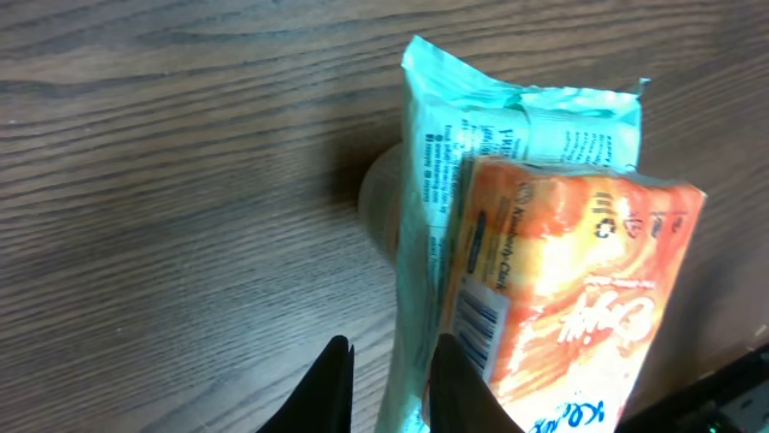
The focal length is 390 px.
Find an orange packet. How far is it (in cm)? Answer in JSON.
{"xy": [572, 238], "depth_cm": 8.1}
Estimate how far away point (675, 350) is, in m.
0.342
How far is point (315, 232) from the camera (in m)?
0.201
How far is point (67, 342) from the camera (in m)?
0.177
